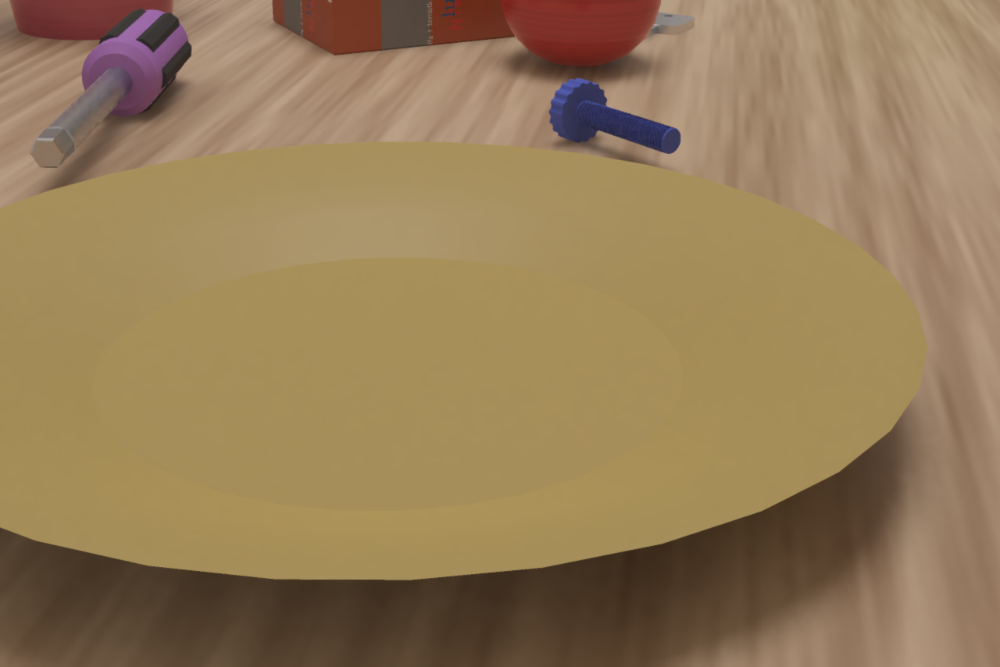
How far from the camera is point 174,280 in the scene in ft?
1.067

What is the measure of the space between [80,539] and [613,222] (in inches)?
7.02

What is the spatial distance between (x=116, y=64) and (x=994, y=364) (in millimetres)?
290

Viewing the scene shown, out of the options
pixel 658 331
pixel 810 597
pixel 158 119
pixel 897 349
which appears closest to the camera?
pixel 810 597

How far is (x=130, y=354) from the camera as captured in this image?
0.293m

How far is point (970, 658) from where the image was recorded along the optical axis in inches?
8.27

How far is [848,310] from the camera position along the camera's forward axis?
287 mm

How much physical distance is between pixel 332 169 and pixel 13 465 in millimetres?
154

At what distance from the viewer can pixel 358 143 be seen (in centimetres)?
37.8

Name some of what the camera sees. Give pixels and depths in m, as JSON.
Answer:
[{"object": "screwdriver", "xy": [118, 80], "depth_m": 0.449}, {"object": "bolt", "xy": [592, 115], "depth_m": 0.439}]

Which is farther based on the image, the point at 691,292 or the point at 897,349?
the point at 691,292

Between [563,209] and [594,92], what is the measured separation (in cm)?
10.4

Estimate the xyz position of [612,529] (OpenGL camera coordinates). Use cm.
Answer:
(1.6, -2.8, -20.8)

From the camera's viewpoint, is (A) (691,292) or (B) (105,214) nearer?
(A) (691,292)

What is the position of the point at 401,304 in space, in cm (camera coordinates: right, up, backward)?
(-2.2, 0.7, -31.9)

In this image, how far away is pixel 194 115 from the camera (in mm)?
474

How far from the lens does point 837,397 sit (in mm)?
252

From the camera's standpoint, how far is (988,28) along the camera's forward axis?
2.016 feet
